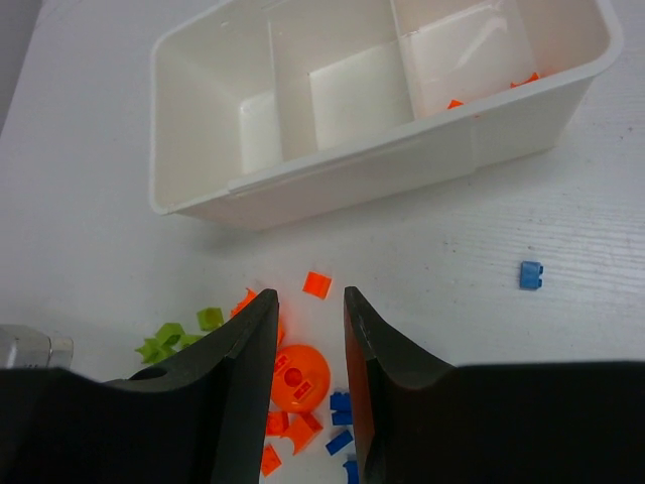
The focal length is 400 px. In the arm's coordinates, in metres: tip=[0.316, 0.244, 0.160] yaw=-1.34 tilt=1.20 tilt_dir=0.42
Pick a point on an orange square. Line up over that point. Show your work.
Orange square: pixel (317, 285)
Going straight down, the gripper lands at: (404, 324)
Offset right in the image ≈ -0.062 m
Offset up in the image ≈ 0.031 m
Image right, in the arm's axes = (cos(yaw), sin(yaw)) = (cos(-1.34), sin(-1.34)) = (0.229, -0.973)
Image up, in the arm's axes = (-sin(yaw), cos(yaw)) = (0.973, 0.229)
Move = offset right × image right + offset up × image up = -0.062 × (0.229, -0.973) + 0.031 × (0.973, 0.229) = (0.016, 0.067) m
Goal = tip + move = (0.316, 0.244) + (0.016, 0.067) = (0.332, 0.311) m
Distance to move = √(0.016² + 0.067²) = 0.069 m
Lined up before the move (within 0.02 m)? 0.069 ≥ 0.02, so no
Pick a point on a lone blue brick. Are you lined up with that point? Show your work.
Lone blue brick: pixel (531, 275)
Going straight down, the gripper lands at: (404, 324)
Offset right in the image ≈ 0.081 m
Offset up in the image ≈ 0.025 m
Image right, in the arm's axes = (cos(yaw), sin(yaw)) = (cos(-1.34), sin(-1.34)) = (0.229, -0.973)
Image up, in the arm's axes = (-sin(yaw), cos(yaw)) = (0.973, 0.229)
Move = offset right × image right + offset up × image up = 0.081 × (0.229, -0.973) + 0.025 × (0.973, 0.229) = (0.043, -0.073) m
Goal = tip + move = (0.316, 0.244) + (0.043, -0.073) = (0.359, 0.171) m
Distance to move = √(0.043² + (-0.073)²) = 0.085 m
Lined up (within 0.02 m)? 0.085 ≥ 0.02, so no
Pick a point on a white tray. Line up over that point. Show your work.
White tray: pixel (353, 171)
Going straight down, the gripper lands at: (404, 324)
Offset right in the image ≈ -0.006 m
Offset up in the image ≈ 0.082 m
Image right, in the arm's axes = (cos(yaw), sin(yaw)) = (cos(-1.34), sin(-1.34)) = (0.229, -0.973)
Image up, in the arm's axes = (-sin(yaw), cos(yaw)) = (0.973, 0.229)
Move = offset right × image right + offset up × image up = -0.006 × (0.229, -0.973) + 0.082 × (0.973, 0.229) = (0.078, 0.025) m
Goal = tip + move = (0.316, 0.244) + (0.078, 0.025) = (0.394, 0.269) m
Distance to move = √(0.078² + 0.025²) = 0.082 m
Lined up before the move (within 0.02 m)? 0.082 ≥ 0.02, so no
